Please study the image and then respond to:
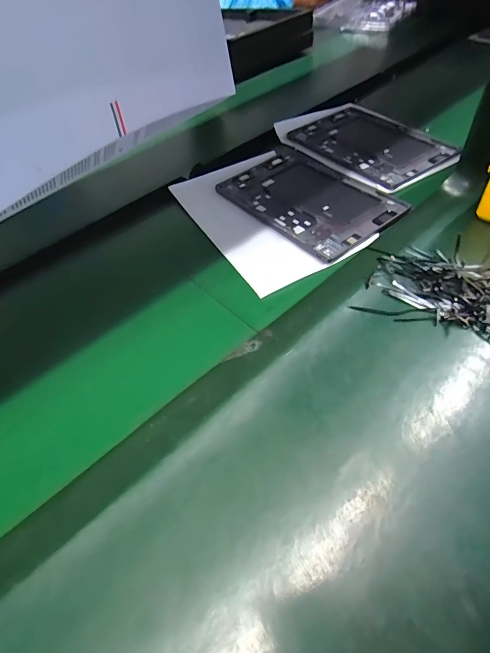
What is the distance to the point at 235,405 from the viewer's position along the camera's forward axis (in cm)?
34.5

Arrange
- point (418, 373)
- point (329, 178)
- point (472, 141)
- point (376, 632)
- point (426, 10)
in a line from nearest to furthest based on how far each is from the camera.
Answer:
point (376, 632) < point (418, 373) < point (472, 141) < point (329, 178) < point (426, 10)

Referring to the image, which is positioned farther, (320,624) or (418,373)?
(418,373)

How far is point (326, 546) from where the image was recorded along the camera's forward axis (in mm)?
279

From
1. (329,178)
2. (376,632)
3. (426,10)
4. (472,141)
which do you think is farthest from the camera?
(426,10)

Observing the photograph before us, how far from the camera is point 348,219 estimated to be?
0.519 m

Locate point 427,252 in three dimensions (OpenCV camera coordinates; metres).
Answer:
(0.224, -0.091, 0.457)

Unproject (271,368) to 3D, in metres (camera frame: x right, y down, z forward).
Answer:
(0.027, 0.042, 0.368)

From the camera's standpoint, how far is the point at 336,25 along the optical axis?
1.075m

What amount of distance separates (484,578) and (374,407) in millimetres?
140

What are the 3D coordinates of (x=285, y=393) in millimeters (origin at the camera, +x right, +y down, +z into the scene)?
(38, 63, 350)

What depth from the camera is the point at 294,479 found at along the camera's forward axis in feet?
1.008

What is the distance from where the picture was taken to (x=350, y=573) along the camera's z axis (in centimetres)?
26.8

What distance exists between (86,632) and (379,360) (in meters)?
0.323

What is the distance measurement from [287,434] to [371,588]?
123 millimetres

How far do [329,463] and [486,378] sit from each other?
0.173 meters

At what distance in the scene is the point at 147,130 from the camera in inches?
19.67

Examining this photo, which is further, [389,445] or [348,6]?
[348,6]

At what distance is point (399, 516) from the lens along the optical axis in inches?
11.36

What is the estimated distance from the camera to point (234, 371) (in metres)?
0.370

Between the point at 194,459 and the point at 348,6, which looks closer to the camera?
the point at 194,459

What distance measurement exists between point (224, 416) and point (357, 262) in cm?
25.0

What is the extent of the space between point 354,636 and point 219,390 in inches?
8.15
